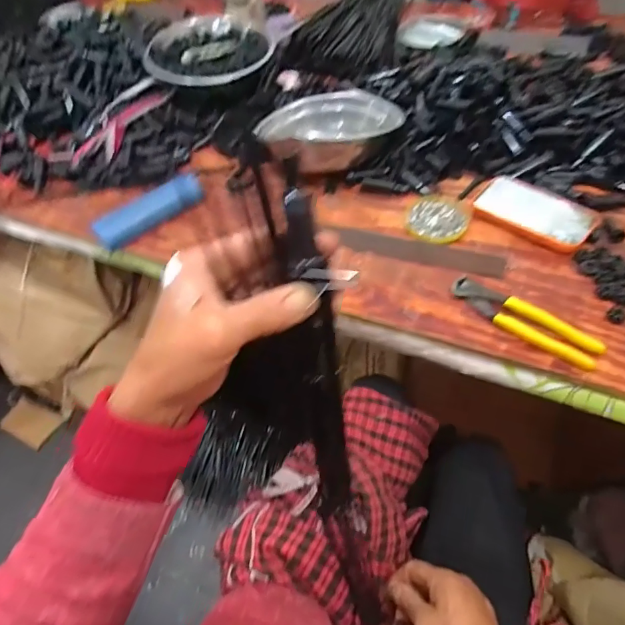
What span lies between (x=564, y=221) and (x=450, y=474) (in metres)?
0.367

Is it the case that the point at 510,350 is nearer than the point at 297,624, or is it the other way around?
the point at 297,624

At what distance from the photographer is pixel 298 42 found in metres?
0.895

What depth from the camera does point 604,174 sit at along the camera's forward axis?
63.5cm

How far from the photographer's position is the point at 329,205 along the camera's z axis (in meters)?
0.656

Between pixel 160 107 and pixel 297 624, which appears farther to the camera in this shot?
pixel 160 107

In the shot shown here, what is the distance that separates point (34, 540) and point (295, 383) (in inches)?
35.92

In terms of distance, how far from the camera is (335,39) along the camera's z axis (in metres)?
0.908

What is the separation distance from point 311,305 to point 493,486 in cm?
45.8

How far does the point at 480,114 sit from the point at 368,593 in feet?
2.180

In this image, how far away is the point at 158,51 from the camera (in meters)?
0.809

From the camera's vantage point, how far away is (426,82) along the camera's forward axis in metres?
0.741

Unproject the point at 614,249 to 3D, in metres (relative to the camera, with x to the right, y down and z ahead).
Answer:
(0.375, -0.078, 0.560)

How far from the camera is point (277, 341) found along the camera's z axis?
114.5 centimetres

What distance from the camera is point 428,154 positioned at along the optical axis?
0.685m

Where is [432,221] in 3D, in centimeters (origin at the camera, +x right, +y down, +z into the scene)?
(16.5, -12.5, 61.8)

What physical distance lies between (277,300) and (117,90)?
79.0 cm

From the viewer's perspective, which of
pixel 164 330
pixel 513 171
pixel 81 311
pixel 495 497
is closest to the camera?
pixel 164 330

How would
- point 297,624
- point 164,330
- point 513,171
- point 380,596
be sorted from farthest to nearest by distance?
point 513,171
point 380,596
point 297,624
point 164,330

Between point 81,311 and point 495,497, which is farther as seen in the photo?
point 81,311

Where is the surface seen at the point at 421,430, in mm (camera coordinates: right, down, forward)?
(151, 163, 618)

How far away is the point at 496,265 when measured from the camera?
1.850ft

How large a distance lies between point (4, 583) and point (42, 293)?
0.816 metres
